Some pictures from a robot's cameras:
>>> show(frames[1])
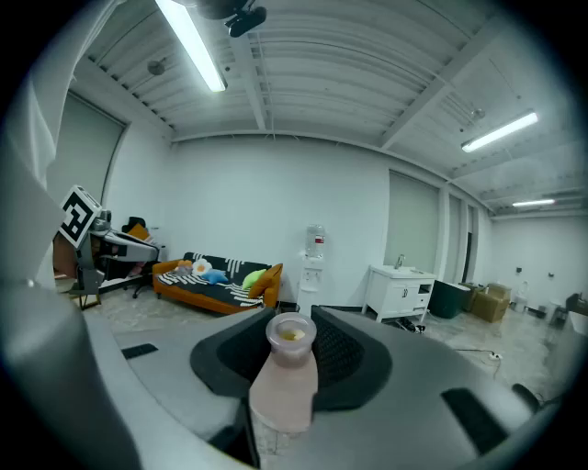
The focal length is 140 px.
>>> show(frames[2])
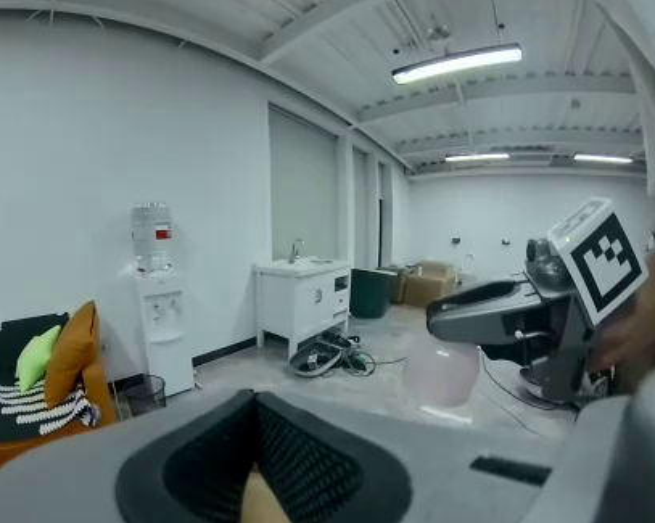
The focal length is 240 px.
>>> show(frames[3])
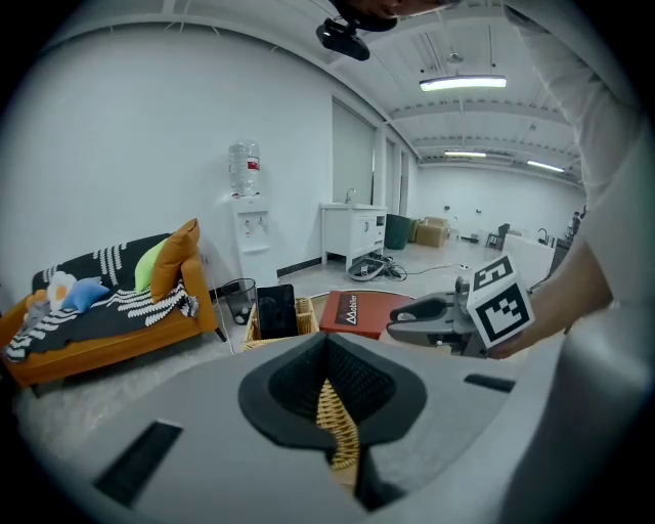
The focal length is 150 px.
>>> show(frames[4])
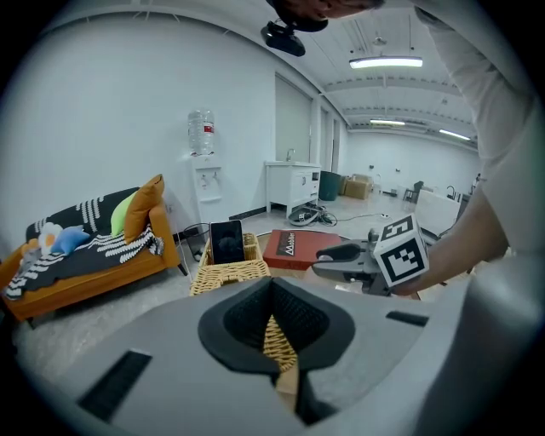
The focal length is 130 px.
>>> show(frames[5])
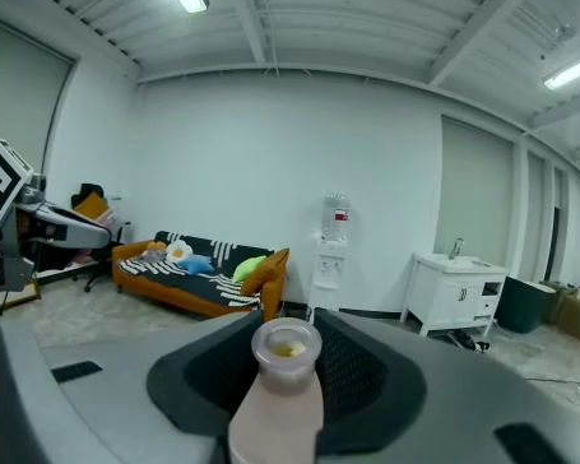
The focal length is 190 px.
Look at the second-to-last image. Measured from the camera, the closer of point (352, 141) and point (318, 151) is point (318, 151).
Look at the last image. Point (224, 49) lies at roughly 1.63 m from the camera.
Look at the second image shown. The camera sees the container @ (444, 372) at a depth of 0.22 m.
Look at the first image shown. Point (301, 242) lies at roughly 2.06 m from the camera.
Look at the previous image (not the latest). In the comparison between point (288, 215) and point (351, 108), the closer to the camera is point (288, 215).
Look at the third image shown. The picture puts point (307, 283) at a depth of 1.62 m.
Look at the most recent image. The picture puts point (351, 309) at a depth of 2.12 m.
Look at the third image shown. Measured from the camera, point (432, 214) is 5.42 m away.
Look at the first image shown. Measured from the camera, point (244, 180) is 2.03 m away.
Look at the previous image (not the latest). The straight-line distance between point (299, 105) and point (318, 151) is 1.35 m.
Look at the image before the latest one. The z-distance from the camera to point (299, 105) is 2.44 m.
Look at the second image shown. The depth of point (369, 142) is 4.61 m.
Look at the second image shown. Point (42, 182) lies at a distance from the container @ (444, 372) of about 1.88 m.
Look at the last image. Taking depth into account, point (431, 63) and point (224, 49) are 2.45 m apart.
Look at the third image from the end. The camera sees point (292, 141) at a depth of 1.45 m.
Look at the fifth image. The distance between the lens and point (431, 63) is 1.41 m.
